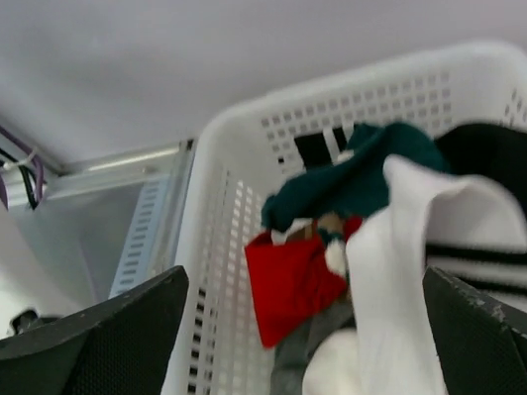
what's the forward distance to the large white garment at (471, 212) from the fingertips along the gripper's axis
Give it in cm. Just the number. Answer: 4.0
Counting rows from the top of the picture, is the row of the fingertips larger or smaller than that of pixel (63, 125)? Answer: larger
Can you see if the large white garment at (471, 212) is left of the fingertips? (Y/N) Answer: N
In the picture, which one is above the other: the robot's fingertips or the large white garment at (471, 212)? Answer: the large white garment at (471, 212)
